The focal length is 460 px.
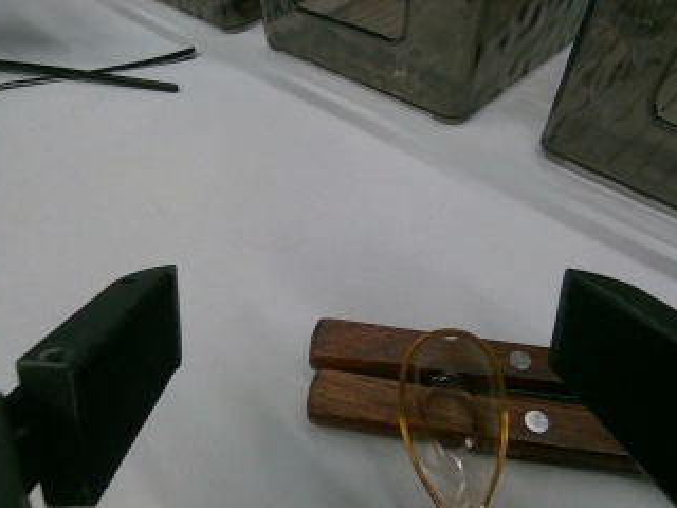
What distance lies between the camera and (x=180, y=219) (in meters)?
0.196

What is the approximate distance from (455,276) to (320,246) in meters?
0.052

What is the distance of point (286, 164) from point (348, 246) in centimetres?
6.0

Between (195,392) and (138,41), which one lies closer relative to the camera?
(195,392)

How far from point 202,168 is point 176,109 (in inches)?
2.37

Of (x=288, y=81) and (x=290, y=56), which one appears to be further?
(x=290, y=56)

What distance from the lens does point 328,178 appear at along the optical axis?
20.7 cm

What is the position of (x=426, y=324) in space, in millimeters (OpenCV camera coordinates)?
(29, 24, 155)

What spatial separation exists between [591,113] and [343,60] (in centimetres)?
12.9

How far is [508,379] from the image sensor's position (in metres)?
0.133

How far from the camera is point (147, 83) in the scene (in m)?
0.272

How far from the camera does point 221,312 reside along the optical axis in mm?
163

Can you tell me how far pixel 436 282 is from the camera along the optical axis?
166mm

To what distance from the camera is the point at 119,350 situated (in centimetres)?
6.8

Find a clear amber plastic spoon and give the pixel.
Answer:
(451, 413)

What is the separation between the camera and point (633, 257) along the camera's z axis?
0.168 m

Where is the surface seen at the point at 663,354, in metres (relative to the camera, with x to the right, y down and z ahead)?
(0.049, 0.015, 0.071)

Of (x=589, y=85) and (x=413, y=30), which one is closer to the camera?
(x=589, y=85)
